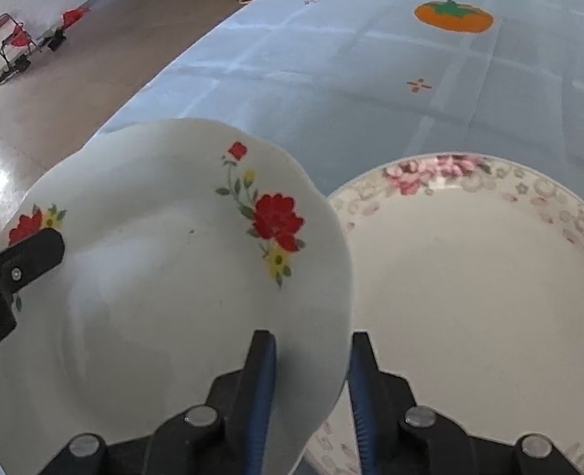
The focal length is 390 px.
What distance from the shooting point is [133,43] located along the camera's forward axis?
2.70 meters

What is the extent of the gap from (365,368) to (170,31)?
10.402ft

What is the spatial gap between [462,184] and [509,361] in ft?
0.31

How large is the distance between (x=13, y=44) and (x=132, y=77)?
3.10 m

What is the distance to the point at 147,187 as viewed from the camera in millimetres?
175

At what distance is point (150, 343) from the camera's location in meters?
0.16

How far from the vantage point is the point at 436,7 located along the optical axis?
368 mm

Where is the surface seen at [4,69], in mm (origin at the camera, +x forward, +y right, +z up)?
(3585, -3688, 2154)

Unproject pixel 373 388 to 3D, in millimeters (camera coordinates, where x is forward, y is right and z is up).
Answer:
(92, 21, -39)

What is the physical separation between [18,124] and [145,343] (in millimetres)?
3379

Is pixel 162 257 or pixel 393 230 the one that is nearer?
pixel 162 257

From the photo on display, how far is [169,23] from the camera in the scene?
108.02 inches

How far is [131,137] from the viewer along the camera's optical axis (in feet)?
0.57

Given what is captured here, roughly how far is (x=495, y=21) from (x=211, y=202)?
0.38 meters

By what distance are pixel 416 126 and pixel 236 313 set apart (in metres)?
0.19

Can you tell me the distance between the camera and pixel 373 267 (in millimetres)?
194

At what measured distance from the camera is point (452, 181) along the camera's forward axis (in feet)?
0.63

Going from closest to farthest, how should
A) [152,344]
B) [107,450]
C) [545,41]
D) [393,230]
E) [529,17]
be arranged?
[107,450] → [152,344] → [393,230] → [545,41] → [529,17]

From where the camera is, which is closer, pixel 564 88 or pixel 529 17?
pixel 564 88

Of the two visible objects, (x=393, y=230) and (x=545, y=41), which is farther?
(x=545, y=41)

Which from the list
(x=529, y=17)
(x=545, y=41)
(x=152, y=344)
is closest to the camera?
(x=152, y=344)

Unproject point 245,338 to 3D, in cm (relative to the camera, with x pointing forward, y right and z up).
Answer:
(14.9, -1.9, -4.0)

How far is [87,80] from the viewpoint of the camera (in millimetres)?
2532
